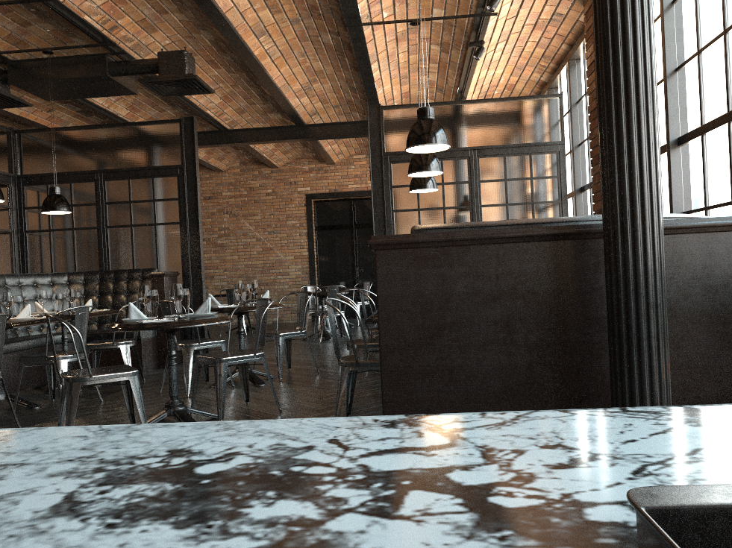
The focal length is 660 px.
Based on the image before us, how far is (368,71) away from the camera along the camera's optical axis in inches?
319

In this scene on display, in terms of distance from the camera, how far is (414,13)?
273 inches

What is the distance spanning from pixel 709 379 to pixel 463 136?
5.94 m

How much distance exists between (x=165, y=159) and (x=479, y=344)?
21.9 feet

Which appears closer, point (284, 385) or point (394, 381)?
point (394, 381)

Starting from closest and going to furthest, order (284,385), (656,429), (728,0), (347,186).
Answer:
(656,429), (728,0), (284,385), (347,186)

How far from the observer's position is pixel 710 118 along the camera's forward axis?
14.6ft

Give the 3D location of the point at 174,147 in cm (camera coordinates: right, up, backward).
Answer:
(-242, 160, -836)

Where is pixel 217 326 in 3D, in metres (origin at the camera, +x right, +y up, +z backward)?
(-3.29, -1.17, -14.65)

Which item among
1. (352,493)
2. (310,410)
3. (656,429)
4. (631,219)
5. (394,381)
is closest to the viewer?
(352,493)

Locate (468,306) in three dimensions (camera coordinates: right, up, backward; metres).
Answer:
(0.41, -0.13, -2.65)

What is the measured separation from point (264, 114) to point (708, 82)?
25.0 ft

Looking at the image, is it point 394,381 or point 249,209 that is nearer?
point 394,381

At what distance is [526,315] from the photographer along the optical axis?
2.63m

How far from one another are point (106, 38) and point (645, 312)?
6123 millimetres

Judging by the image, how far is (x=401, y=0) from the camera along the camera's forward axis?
6510 millimetres

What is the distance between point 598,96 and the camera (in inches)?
93.8

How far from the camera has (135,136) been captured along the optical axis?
839cm

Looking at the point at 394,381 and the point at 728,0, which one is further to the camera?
the point at 728,0

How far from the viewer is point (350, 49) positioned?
24.4ft

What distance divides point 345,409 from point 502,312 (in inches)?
99.8

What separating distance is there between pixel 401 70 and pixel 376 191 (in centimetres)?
177

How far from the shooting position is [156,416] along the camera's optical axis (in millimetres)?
4523
